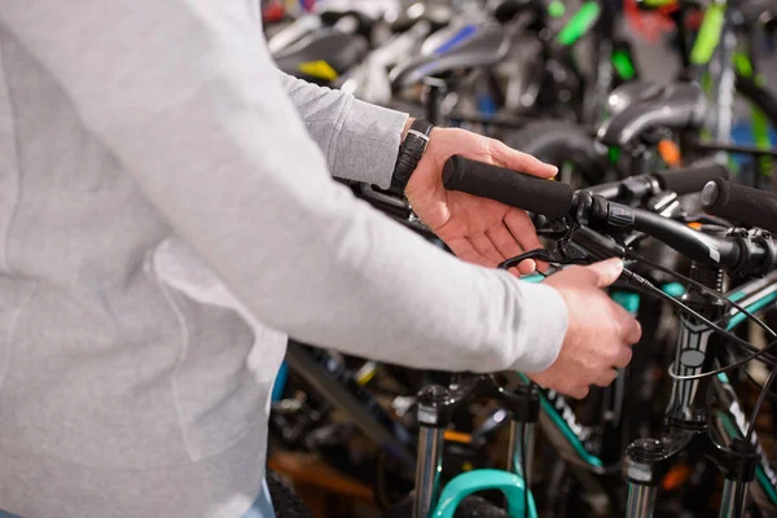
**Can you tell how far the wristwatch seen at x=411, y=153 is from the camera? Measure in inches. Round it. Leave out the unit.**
50

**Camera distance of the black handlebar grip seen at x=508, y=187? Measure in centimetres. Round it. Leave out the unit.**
118

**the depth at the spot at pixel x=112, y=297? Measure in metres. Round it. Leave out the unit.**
1.02

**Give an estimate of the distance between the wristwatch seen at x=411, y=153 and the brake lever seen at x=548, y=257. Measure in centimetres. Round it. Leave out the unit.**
19

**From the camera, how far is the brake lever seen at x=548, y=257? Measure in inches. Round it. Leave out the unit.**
46

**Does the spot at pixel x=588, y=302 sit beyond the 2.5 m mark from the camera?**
No

